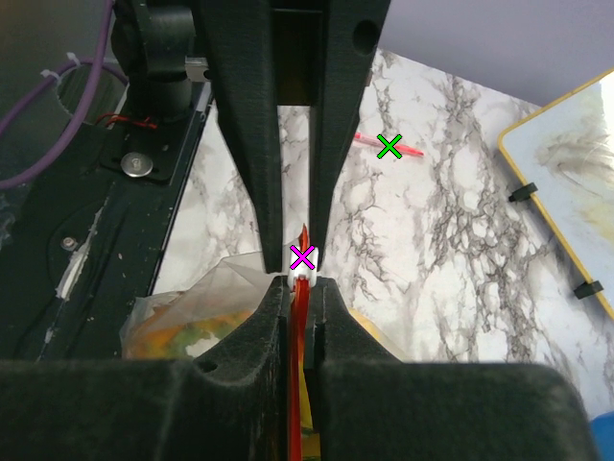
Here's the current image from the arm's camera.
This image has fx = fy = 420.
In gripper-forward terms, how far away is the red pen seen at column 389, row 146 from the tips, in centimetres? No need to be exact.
35
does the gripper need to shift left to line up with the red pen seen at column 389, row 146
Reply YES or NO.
NO
